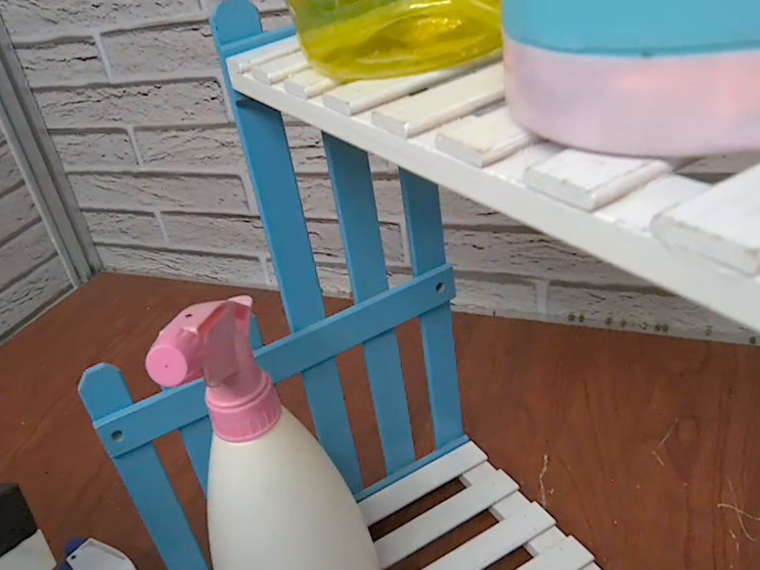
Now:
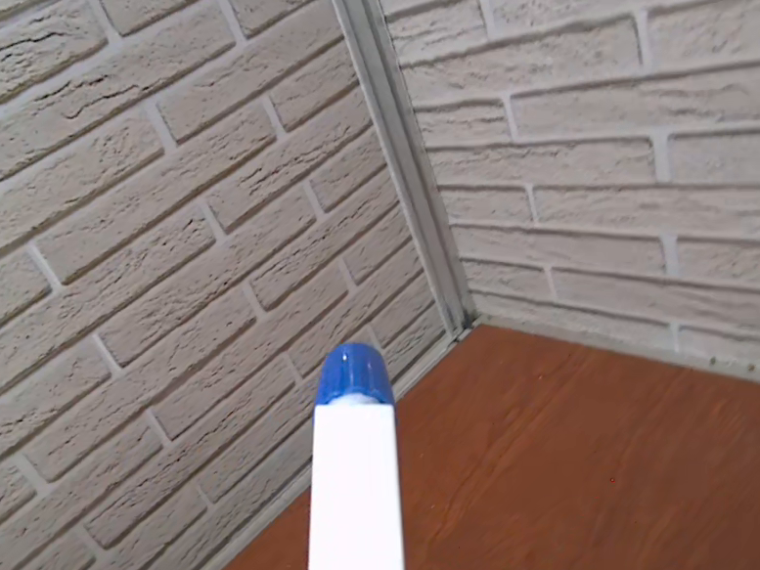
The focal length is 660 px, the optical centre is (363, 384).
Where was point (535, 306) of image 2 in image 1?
[153, 253]
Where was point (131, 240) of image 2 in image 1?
out of view
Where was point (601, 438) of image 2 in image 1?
hidden
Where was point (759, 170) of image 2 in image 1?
hidden
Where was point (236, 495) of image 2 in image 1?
out of view
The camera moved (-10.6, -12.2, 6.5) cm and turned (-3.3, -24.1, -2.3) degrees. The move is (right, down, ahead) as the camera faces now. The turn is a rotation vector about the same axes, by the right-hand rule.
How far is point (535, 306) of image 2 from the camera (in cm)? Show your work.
Same point in image 1: (153, 253)
Lens distortion: small, but non-square pixels can throw off triangulation
Depth by eye ≈ 81.5 cm
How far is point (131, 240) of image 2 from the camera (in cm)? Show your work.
Same point in image 1: out of view, so can't triangulate
Depth by eye ≈ 62.6 cm
